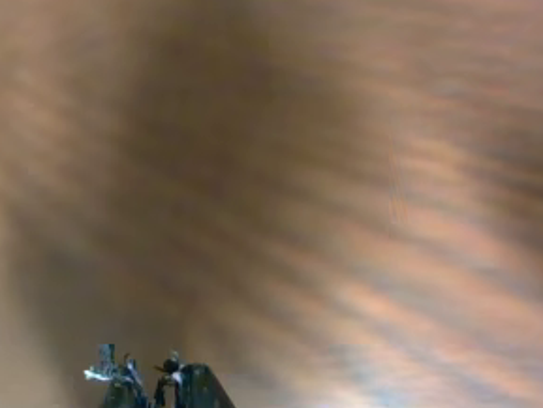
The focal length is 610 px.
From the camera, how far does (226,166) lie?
22.1 centimetres

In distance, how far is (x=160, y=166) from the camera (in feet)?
0.76

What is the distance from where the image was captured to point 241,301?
0.687ft

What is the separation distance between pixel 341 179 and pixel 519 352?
0.07 meters

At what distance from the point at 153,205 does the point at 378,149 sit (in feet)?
0.28

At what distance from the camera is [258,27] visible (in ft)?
0.74

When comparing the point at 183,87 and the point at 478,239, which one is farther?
the point at 183,87

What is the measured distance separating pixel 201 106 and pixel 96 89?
0.05m

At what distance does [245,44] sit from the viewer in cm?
22.7

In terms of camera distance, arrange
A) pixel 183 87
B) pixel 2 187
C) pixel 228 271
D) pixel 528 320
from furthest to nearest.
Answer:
pixel 2 187 → pixel 183 87 → pixel 228 271 → pixel 528 320

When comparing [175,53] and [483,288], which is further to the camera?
[175,53]

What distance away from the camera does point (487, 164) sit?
191 millimetres

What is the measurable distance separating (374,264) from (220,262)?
0.170 ft

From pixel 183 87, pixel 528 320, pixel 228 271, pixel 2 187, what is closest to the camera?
pixel 528 320

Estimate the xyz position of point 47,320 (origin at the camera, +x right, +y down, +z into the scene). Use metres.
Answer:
(-0.091, 0.048, 0.237)

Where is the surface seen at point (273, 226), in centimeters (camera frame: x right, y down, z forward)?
(0.0, 0.8, 21.1)

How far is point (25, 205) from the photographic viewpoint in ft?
0.83

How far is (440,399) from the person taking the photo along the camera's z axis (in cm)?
18.4

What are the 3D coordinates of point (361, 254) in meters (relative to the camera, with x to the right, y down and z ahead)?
(0.027, 0.016, 0.199)

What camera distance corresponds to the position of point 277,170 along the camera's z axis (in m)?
0.21

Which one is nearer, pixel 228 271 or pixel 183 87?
pixel 228 271

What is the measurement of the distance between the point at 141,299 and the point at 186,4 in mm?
117

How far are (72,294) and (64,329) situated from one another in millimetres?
14
